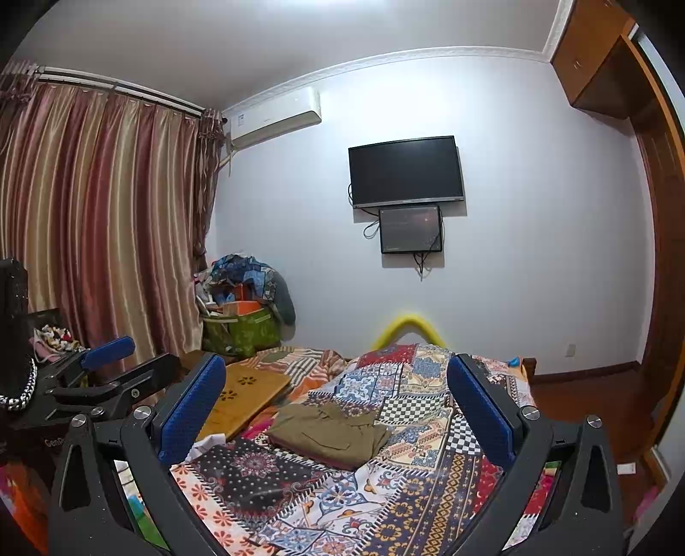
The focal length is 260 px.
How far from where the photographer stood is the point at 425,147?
4.785 ft

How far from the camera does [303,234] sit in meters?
1.915

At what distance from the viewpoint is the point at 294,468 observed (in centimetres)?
45.6

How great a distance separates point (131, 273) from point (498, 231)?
235.8cm

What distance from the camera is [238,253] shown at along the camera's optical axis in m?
2.146

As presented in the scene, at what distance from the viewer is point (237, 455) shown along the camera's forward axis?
484mm

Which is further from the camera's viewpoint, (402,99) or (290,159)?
(290,159)

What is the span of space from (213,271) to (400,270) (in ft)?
4.583

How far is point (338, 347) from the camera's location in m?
1.930

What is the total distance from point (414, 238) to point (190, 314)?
1.639 meters

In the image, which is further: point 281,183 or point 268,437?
point 281,183

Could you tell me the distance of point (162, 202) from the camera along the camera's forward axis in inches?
61.27

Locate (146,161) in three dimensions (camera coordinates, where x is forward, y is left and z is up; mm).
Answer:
(1411, 1373, 883)

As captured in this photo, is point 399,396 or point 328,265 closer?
point 399,396

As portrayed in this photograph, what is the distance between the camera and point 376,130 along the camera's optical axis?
160.6 cm

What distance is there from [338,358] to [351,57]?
83.89 inches

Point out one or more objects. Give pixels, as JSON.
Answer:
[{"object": "curtain", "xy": [99, 230]}]

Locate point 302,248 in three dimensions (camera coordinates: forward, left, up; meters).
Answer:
(1.933, 0.246, 0.254)
